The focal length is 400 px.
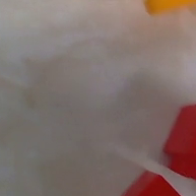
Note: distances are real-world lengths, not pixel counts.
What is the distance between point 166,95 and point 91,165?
39 millimetres

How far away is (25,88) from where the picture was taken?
0.151 meters

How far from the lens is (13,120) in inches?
5.88

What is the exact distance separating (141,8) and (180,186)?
7.1cm

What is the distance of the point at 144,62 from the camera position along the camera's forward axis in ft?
0.513

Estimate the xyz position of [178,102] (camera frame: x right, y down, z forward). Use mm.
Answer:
(32, 2, 157)

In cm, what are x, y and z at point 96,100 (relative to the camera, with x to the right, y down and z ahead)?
(0.0, 0.1, 15.3)

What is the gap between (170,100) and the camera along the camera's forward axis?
15.6 centimetres

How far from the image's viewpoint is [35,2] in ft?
0.505

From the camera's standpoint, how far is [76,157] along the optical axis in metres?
0.150

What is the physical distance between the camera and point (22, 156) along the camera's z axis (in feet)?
0.488

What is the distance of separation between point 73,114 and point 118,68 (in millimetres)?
24

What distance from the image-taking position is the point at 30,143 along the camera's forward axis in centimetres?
14.9

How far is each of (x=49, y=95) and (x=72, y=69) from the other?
1.3cm

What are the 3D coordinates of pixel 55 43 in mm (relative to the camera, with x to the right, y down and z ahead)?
(-16, -21, 153)

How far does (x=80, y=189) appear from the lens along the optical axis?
0.491ft
